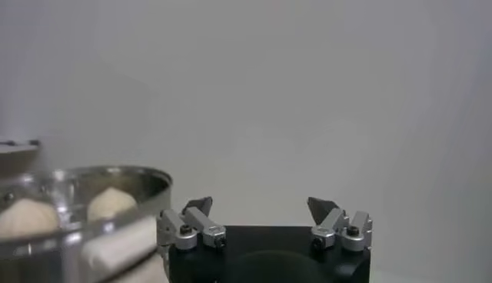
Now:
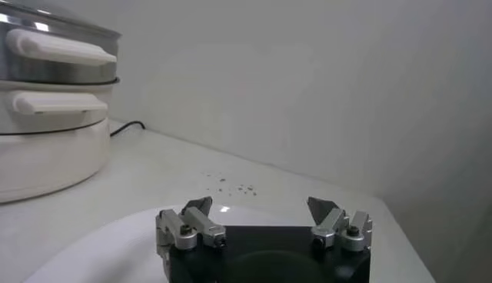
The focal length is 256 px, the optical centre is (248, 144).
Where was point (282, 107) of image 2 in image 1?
[350, 205]
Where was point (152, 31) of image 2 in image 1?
[202, 146]
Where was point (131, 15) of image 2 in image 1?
[181, 136]
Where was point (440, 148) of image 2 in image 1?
out of view
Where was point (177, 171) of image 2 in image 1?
out of view
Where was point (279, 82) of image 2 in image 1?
[341, 180]
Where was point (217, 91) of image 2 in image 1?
[275, 196]
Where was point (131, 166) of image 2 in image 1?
out of view
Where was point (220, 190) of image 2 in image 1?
out of view
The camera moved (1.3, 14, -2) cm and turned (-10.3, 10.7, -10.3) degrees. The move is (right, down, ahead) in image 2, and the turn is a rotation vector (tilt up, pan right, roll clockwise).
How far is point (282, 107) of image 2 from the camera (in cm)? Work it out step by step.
Match in image 1: (350, 205)
Lens distortion: small
Without the rotation = (350, 205) rotated by (10.3, -10.7, 10.3) degrees = (288, 168)
Shift in y = 168 - 107 = 61 px
Pixels from centre = 168 - 144 = 24 px
Depth = (focal length * move down - pixels from centre * move ahead) / shift = (256 * 14 - 24 * (-2)) / 61 = (3584 - (-48)) / 61 = 3632 / 61 = 59.5 cm
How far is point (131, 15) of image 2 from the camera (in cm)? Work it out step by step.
Match in image 1: (181, 136)
Lens distortion: small
Without the rotation = (181, 136) rotated by (10.3, -10.7, 10.3) degrees = (131, 69)
Shift in y = 69 - 15 = 54 px
Pixels from centre = 69 - 144 = -75 px
Depth = (focal length * move down - pixels from centre * move ahead) / shift = (256 * 14 - (-75) * (-2)) / 54 = (3584 - 150) / 54 = 3434 / 54 = 63.6 cm
